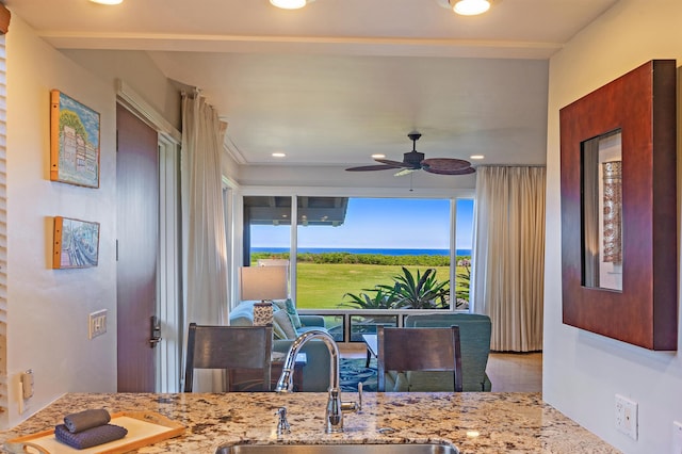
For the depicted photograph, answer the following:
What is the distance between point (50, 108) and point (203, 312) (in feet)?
6.74

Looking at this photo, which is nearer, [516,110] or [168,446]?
[168,446]

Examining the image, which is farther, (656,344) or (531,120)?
(531,120)

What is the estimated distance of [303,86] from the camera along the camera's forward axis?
3.37 metres

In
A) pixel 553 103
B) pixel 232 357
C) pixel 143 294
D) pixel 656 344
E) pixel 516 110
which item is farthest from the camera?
pixel 516 110

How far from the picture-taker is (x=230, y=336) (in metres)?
2.14

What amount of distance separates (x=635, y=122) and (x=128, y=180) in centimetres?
218

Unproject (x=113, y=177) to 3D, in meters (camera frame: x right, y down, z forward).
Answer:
(-0.96, -0.21, 2.17)

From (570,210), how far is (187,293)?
250cm

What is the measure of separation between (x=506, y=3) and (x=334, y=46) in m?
0.58

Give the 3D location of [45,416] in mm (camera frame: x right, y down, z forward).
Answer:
(-921, 589, 1598)

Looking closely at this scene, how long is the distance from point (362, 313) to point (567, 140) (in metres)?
5.53

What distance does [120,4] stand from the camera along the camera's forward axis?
1.52 meters

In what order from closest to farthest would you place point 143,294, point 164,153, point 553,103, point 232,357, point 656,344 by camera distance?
1. point 656,344
2. point 553,103
3. point 232,357
4. point 143,294
5. point 164,153

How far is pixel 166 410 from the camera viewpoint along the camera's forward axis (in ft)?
5.54

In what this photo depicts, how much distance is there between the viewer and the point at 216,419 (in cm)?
161

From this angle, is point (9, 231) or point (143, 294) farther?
point (143, 294)

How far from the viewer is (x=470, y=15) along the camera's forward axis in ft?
5.04

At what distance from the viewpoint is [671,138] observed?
121 centimetres

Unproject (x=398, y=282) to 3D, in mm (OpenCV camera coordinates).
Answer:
(787, 772, 7086)

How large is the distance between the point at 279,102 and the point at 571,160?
258cm

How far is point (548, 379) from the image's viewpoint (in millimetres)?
1812

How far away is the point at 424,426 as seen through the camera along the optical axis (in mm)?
1552
